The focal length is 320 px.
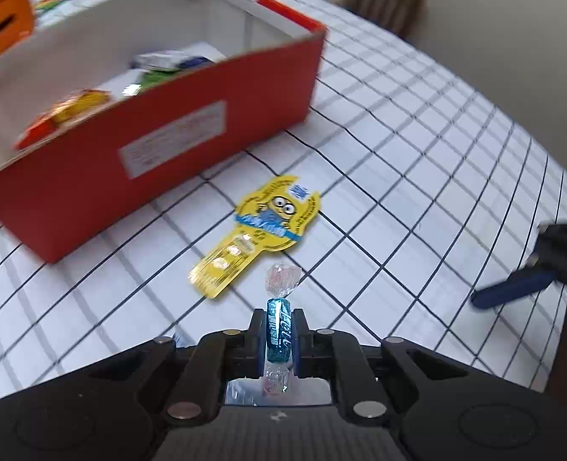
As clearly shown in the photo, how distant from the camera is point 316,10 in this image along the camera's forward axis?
1.484 ft

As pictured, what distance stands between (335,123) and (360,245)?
13.7cm

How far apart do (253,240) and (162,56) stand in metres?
0.23

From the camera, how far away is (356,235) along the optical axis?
0.824 ft

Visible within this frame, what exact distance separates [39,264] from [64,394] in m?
0.22

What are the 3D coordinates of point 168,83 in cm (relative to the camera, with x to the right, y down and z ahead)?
(-6.7, -8.6, 16.2)

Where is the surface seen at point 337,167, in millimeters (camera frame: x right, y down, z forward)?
(49, -57, 281)

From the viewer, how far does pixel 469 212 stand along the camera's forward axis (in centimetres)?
27.8

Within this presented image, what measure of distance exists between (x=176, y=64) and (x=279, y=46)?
0.474ft

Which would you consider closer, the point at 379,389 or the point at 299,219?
the point at 379,389

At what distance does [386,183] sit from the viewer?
280 mm

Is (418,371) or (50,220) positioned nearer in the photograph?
(418,371)

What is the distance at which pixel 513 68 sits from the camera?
2.307ft

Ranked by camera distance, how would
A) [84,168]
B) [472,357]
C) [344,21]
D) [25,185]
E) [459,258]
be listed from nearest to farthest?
1. [25,185]
2. [84,168]
3. [472,357]
4. [459,258]
5. [344,21]

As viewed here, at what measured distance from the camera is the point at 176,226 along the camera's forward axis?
0.24 m

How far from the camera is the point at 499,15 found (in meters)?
0.61

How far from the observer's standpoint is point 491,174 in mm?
312

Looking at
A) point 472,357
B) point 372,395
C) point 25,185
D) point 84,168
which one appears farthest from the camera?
point 472,357

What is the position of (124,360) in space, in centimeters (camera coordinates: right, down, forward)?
(-4.5, 3.7, 7.6)

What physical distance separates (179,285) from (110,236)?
0.07 meters

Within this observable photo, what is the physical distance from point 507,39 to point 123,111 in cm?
105.6

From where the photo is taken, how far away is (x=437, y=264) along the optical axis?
247mm
